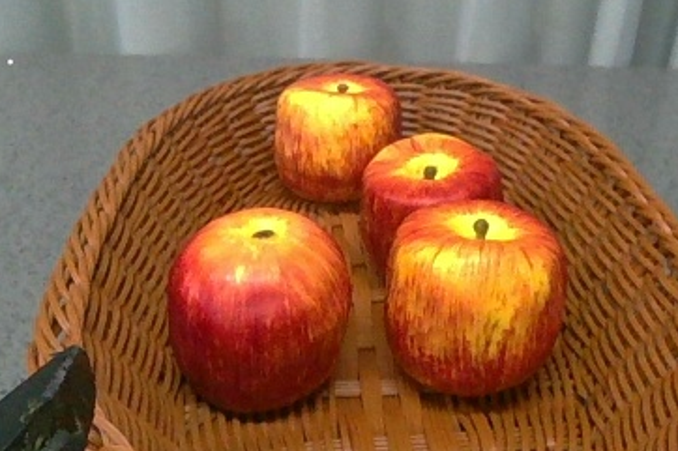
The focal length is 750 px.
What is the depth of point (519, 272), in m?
0.26
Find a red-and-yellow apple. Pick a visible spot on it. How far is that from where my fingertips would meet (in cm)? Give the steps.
Where the fingertips would meet: pixel (393, 359), depth: about 10.2 cm
Red-and-yellow apple: pixel (259, 292), depth: about 25.5 cm
Ahead = object depth - fingertip depth = 25.5 - 10.2 = 15.3 cm
Right of the fingertips: about -3.2 cm
Down from the fingertips: about 1.0 cm
Straight-line distance = sqrt(ahead^2 + right^2 + down^2) = sqrt(15.3^2 + (-3.2)^2 + 1.0^2) = 15.7 cm
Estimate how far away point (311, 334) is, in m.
0.26
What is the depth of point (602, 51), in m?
0.68
